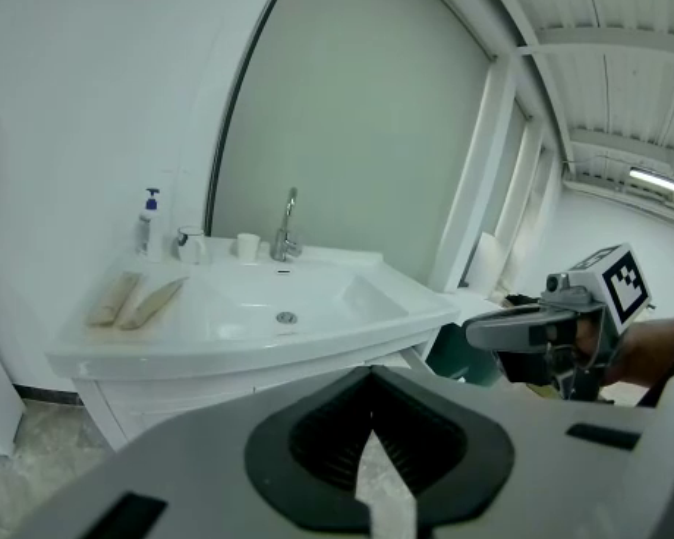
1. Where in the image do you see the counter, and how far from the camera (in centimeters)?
x=188, y=349, 30.9 cm
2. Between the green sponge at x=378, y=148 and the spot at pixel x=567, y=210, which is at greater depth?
I don't see the green sponge anywhere in the frame.
